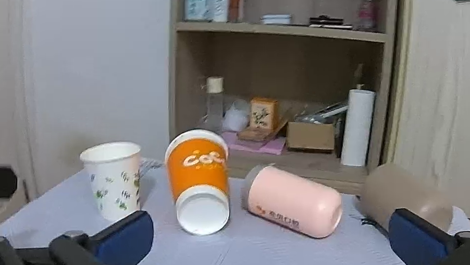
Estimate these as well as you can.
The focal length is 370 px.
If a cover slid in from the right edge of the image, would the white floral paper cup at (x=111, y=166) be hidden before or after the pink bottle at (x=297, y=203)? After.
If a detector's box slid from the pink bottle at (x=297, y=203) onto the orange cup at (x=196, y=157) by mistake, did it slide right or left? Left.
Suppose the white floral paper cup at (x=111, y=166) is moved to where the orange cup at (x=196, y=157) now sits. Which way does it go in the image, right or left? Right.
